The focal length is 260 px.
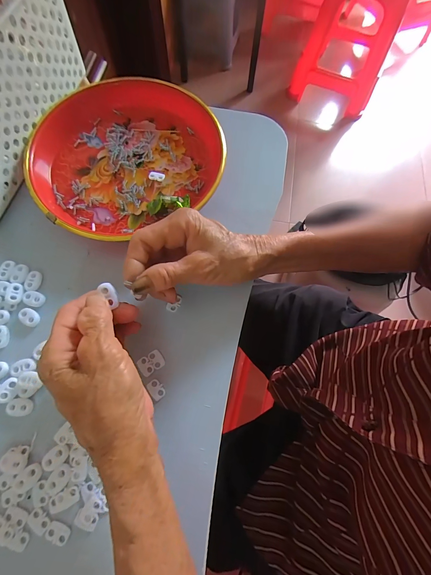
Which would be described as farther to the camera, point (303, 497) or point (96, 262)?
point (303, 497)

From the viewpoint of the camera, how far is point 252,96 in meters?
1.41

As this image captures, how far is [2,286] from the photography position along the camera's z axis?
10.49 inches

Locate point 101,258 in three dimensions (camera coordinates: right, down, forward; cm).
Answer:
(-12.4, -3.2, 28.5)

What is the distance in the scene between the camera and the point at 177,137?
0.33 m

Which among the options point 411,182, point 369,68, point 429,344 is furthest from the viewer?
point 411,182

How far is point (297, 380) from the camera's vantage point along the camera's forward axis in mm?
373

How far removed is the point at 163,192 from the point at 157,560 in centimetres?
31.2

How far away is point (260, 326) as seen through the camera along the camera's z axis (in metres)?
0.46

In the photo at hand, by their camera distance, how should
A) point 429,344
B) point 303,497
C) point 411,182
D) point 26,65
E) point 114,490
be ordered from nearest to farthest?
point 114,490 < point 429,344 < point 26,65 < point 303,497 < point 411,182

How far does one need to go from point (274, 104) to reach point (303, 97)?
223 millimetres

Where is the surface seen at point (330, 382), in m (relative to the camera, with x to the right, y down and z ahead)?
(0.137, 0.113, 0.312)

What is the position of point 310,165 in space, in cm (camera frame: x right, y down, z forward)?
(52.1, -66.6, 143.0)

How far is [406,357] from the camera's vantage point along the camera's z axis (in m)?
0.24

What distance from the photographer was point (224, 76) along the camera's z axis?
1306 millimetres

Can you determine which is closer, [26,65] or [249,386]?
[26,65]

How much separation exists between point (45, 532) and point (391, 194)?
2.01 meters

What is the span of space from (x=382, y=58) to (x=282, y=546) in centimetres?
172.1

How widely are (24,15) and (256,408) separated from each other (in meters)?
0.96

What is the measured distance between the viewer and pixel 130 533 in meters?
0.15

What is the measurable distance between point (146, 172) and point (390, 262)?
30.1cm

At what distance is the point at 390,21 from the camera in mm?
1040

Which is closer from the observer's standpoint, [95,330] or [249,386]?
[95,330]
